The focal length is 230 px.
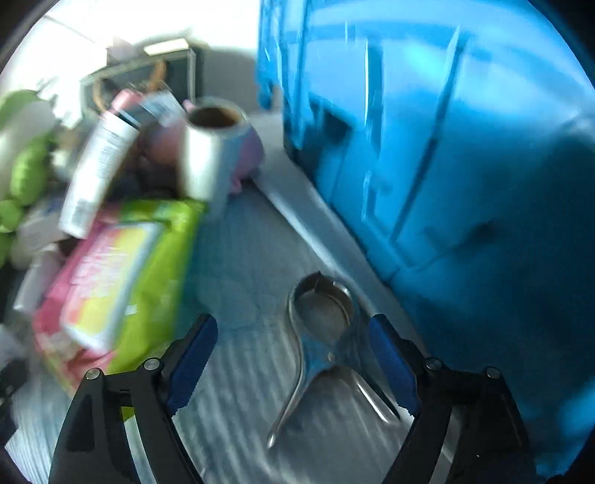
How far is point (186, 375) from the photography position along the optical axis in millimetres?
73

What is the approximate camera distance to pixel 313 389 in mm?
115

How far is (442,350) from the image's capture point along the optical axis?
0.367 ft

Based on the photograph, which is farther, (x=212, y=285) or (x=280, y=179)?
(x=280, y=179)

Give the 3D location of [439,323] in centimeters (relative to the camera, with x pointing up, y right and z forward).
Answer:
(-4.1, 8.5, 11.1)

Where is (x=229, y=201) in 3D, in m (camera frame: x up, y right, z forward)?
(0.050, -0.063, 0.217)

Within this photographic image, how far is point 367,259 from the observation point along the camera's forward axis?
18.2 centimetres

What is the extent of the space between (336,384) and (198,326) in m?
0.08

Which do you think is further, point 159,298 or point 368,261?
point 368,261

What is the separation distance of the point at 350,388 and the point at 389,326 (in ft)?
0.17

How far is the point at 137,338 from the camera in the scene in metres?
0.09

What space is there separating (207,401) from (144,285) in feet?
0.24

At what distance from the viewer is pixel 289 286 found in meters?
0.16

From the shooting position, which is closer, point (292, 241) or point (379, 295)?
point (379, 295)

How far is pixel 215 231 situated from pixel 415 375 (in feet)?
0.58

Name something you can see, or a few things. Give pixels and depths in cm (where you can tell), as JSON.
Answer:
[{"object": "crate", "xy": [465, 168]}, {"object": "metal clamp", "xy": [327, 346], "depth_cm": 12.6}]

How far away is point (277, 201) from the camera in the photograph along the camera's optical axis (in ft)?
0.69

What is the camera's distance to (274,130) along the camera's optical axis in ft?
1.23
